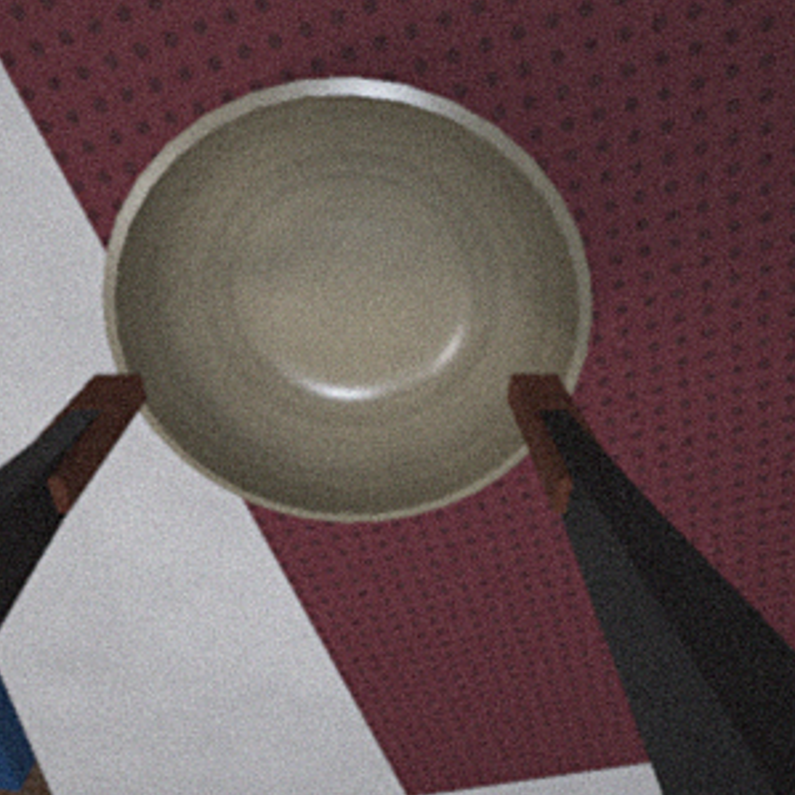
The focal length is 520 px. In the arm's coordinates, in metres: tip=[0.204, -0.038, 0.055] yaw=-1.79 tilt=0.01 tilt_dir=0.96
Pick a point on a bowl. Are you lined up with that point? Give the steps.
Bowl: pixel (344, 296)
Going straight down, the gripper lands at: (340, 300)
Offset right in the image: about 0.001 m
Offset up in the image: about 0.001 m
Image right, in the arm's axes = (cos(yaw), sin(yaw)) = (cos(-1.79), sin(-1.79)) = (-0.217, -0.976)
Image up, in the arm's axes = (-sin(yaw), cos(yaw)) = (0.976, -0.217)
Move = offset right * image right + offset up * image up = 0.001 * (-0.217, -0.976) + 0.001 * (0.976, -0.217) = (0.001, -0.001) m
Goal = tip + move = (0.204, -0.038) + (0.001, -0.001) = (0.205, -0.039) m
Length of the move = sqrt(0.001^2 + (-0.001)^2) = 0.001 m
Lined up (within 0.02 m)? 0.001 < 0.02, so yes
